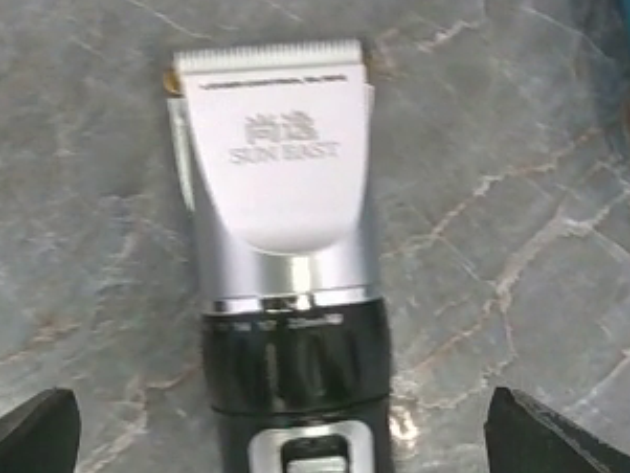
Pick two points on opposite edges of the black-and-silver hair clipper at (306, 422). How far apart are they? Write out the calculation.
True span ~ 3.4 cm
Edges: (221, 429), (388, 416)
Span in the image = sqrt((388 - 221)**2 + (429 - 416)**2) = 168 px
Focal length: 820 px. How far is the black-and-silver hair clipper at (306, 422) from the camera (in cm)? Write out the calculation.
Depth = focal length * true span / span in the image = 820 * 3.4 / 168 = 16.6 cm
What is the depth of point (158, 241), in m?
0.194
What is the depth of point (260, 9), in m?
0.194
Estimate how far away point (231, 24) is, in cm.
19.3
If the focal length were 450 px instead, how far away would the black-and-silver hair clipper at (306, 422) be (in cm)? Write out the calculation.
Depth = focal length * true span / span in the image = 450 * 3.4 / 168 = 9.1 cm
